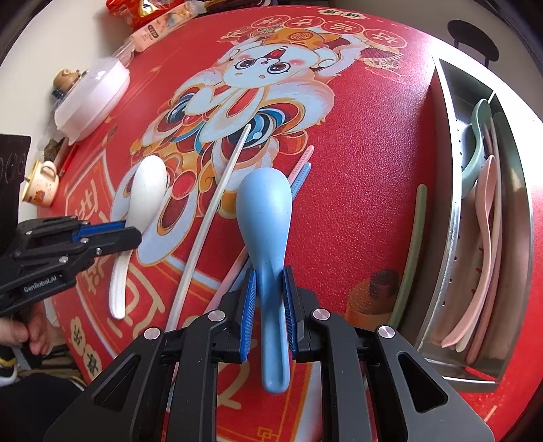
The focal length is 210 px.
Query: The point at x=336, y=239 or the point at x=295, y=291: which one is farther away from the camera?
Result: point at x=336, y=239
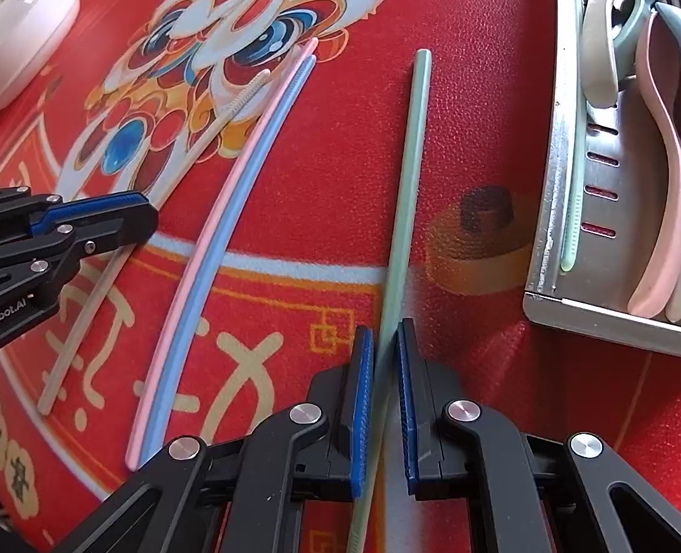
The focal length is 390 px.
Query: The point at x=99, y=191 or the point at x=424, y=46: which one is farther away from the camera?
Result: point at x=99, y=191
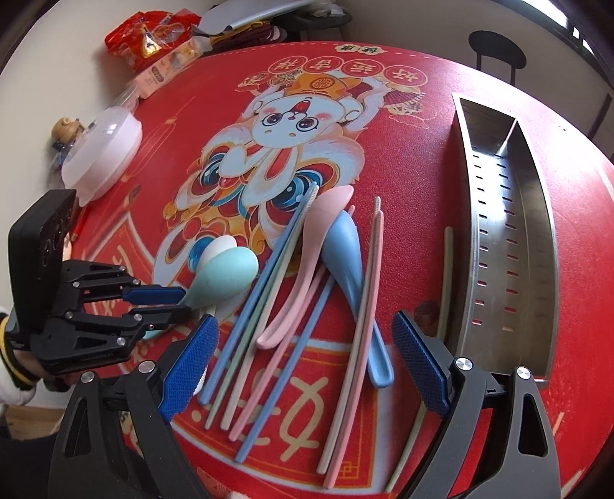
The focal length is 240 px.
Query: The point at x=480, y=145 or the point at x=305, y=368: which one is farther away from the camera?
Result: point at x=480, y=145
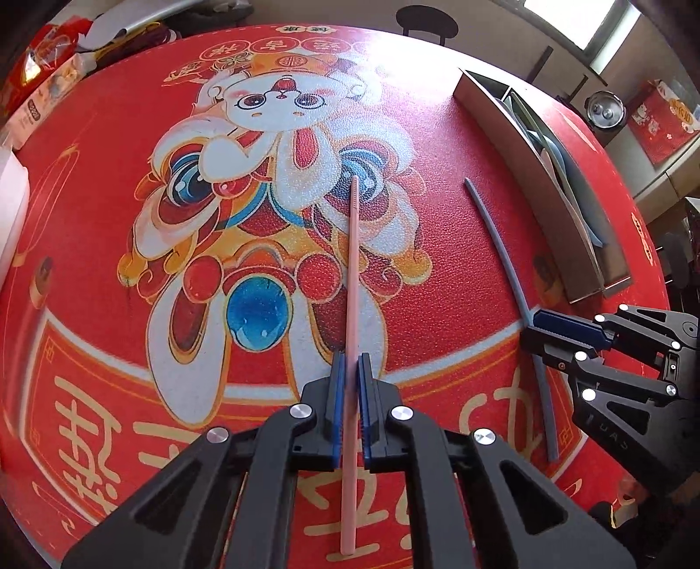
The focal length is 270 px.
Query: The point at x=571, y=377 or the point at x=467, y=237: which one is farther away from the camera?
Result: point at x=467, y=237
